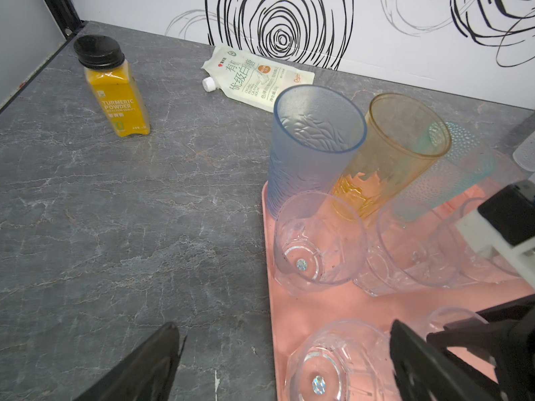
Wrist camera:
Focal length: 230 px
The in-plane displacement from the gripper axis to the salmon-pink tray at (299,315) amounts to 17 mm right and 123 mm down.
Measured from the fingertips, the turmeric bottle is 313 mm away.
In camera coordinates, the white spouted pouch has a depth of 424 mm.
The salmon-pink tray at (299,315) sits 163 mm from the gripper's fingertips.
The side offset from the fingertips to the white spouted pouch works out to 56 mm left.
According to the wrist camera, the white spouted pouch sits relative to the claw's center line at 95 mm up.
